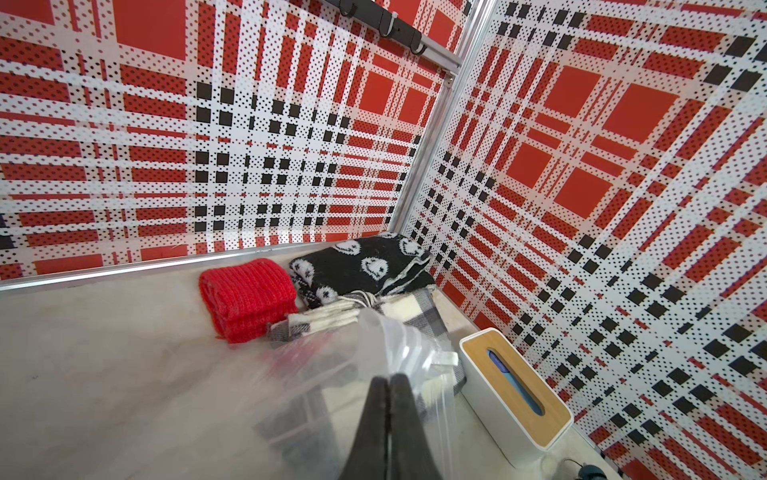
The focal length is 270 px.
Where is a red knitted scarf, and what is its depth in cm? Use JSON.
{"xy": [247, 297], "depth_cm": 40.7}
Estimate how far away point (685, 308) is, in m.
0.44
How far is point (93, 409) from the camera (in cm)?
28.9
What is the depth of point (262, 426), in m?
0.33
